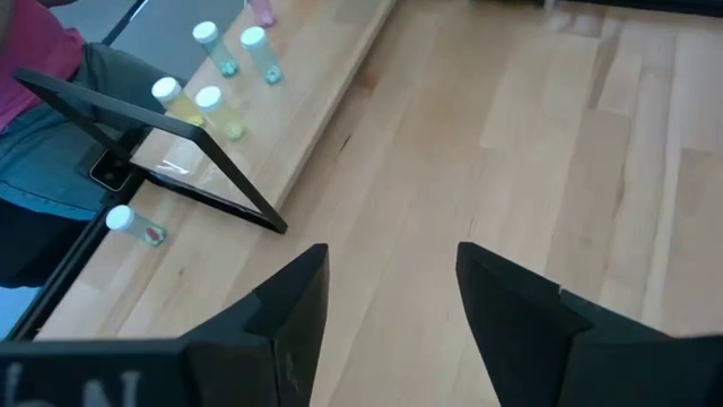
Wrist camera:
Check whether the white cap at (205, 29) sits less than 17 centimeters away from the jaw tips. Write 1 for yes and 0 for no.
0
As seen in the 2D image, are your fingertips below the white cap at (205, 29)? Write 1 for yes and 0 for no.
1
